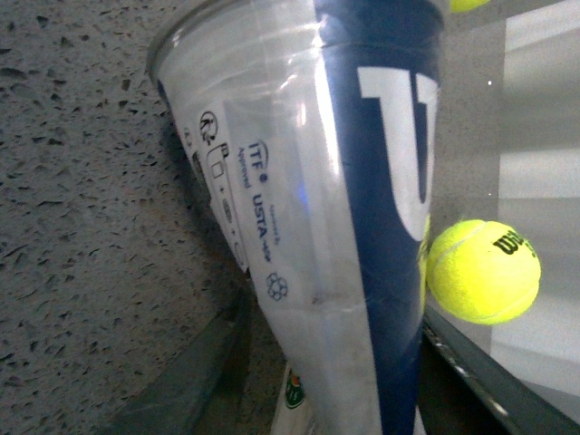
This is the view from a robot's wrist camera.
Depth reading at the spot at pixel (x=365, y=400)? About 0.067 m from the camera.
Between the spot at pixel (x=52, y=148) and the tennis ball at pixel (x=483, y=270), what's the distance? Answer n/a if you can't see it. About 0.211 m.
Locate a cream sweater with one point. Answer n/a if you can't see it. n/a
